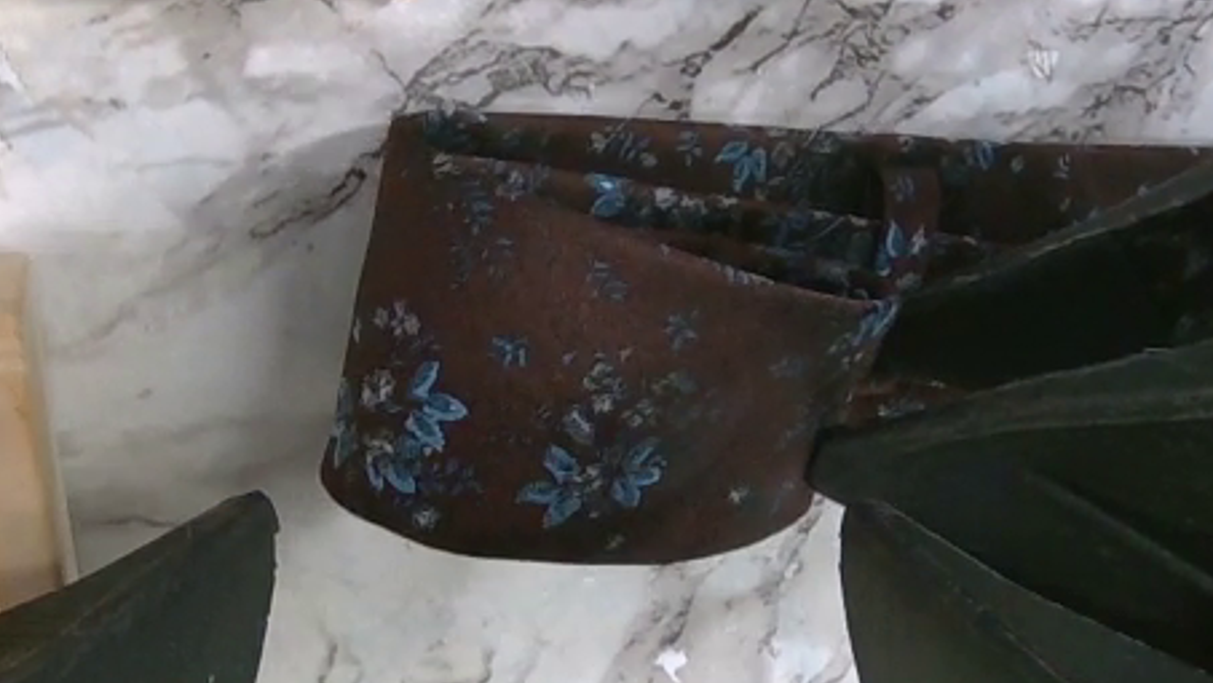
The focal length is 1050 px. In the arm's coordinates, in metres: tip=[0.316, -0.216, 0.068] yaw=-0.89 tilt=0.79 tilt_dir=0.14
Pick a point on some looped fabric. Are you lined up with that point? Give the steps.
Looped fabric: pixel (614, 325)
Where the gripper would land if lowered straight down: (539, 512)
Error right in the picture ≈ 0.010 m
Error up in the picture ≈ 0.027 m
Picture right, in the arm's axes = (cos(yaw), sin(yaw)) = (cos(-0.89), sin(-0.89)) = (0.629, -0.777)
Picture up, in the arm's axes = (-sin(yaw), cos(yaw)) = (0.777, 0.629)
Move = error right × picture right + error up × picture up = 0.010 × (0.629, -0.777) + 0.027 × (0.777, 0.629) = (0.027, 0.009) m
New position = tip + move = (0.316, -0.216) + (0.027, 0.009) = (0.343, -0.207) m
Length of the move = √(0.027² + 0.009²) = 0.028 m
Lined up (within 0.02 m)? 0.028 ≥ 0.02, so no
